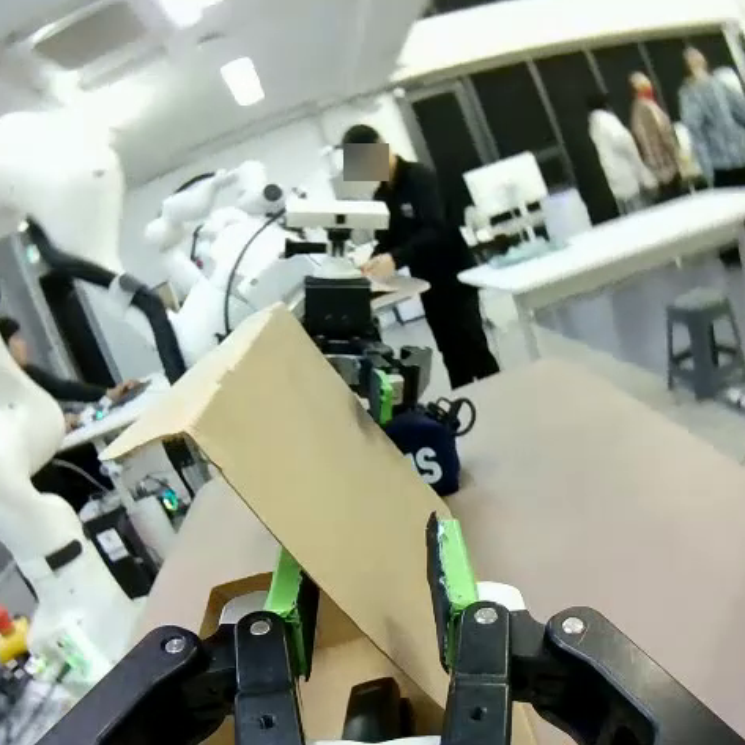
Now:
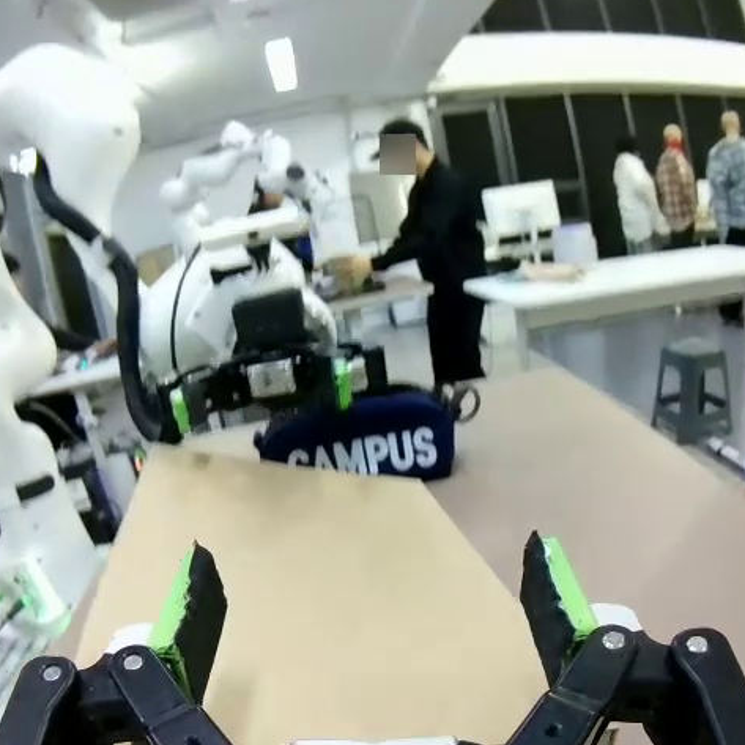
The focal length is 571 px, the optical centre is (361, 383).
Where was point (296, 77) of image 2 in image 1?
[262, 90]
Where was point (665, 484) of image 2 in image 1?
[670, 465]
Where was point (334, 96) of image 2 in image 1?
[301, 104]
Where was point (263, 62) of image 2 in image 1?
[224, 84]
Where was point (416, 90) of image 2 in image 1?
[380, 83]
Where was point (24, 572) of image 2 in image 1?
[65, 636]
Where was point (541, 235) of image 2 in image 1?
[530, 208]
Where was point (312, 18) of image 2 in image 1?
[265, 31]
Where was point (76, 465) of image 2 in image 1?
[107, 514]
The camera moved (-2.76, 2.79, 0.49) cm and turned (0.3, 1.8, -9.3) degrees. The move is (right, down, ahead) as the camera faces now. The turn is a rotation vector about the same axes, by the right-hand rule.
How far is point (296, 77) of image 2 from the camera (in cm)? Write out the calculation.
Same point in image 1: (262, 90)
Lens distortion: too large to triangulate
Depth ≈ 422.2 cm
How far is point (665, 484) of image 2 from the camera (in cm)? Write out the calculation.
Same point in image 1: (670, 465)
Lens distortion: too large to triangulate
Depth ≈ 46.9 cm
